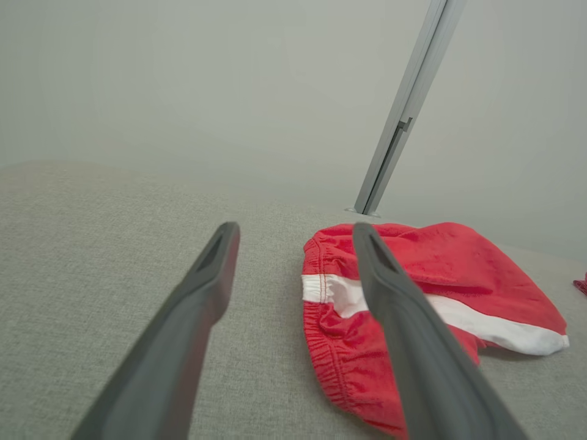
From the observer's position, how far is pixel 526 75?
63.8cm

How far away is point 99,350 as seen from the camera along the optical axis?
0.206 m

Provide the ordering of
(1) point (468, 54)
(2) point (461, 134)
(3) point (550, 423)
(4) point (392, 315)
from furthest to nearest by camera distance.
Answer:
(2) point (461, 134) → (1) point (468, 54) → (3) point (550, 423) → (4) point (392, 315)

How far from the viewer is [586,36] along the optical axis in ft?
1.943

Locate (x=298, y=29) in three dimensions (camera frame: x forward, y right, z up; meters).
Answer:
(0.609, 0.011, 0.400)

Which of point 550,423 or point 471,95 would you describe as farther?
point 471,95

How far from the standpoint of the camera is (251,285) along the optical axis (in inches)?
11.20

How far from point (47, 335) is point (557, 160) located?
3.400 feet

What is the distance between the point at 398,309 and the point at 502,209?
93.0 centimetres

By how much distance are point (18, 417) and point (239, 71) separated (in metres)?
0.656

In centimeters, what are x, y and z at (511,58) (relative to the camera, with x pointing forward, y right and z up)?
(62.4, 48.8, 36.2)

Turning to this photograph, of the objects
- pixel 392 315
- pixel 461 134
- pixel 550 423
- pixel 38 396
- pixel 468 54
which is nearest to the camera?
pixel 392 315

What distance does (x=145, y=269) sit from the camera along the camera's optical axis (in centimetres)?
27.5

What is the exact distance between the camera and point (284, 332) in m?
0.246

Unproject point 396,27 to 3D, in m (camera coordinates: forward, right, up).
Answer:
(0.600, 0.217, 0.407)

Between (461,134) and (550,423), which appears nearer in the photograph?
(550,423)

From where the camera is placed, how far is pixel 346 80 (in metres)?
0.655

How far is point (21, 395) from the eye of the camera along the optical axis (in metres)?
0.173

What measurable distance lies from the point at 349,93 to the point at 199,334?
27.27 inches

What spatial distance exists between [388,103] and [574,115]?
47.0cm

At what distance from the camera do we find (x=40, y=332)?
20.6 cm

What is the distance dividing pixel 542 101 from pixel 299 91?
1.908 ft

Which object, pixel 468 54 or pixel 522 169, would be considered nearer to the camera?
pixel 468 54
